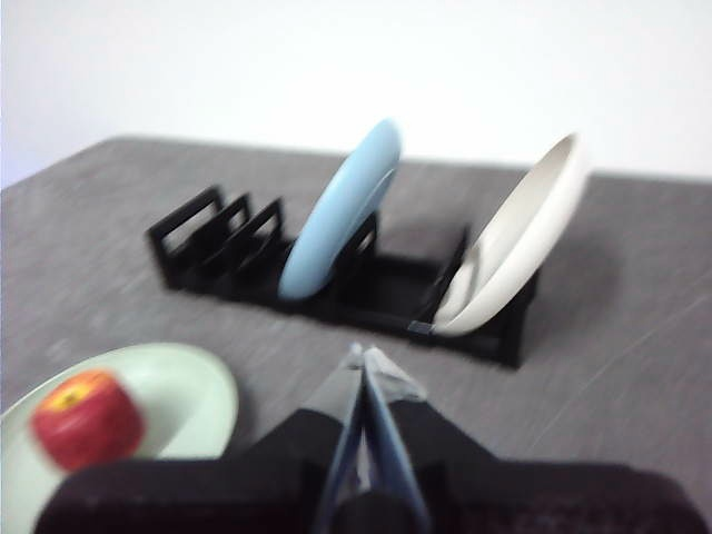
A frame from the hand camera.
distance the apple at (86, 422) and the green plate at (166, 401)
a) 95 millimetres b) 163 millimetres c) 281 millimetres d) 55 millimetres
a
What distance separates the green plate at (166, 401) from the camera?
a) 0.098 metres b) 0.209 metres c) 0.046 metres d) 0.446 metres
d
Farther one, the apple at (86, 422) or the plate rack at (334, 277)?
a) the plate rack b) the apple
a
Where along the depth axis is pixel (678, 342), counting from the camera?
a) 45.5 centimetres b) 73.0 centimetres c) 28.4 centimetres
a
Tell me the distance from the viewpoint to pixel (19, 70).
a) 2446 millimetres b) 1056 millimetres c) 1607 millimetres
b
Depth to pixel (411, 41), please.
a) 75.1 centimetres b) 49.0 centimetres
a
